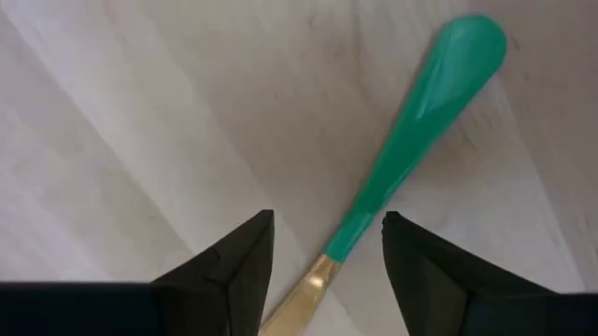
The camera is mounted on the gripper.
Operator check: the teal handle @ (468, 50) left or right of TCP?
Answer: right
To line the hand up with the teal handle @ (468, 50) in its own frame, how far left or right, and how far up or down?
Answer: right: 1.8 in, up: 2.3 in
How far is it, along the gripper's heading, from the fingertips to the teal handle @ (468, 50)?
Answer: 0.5 in
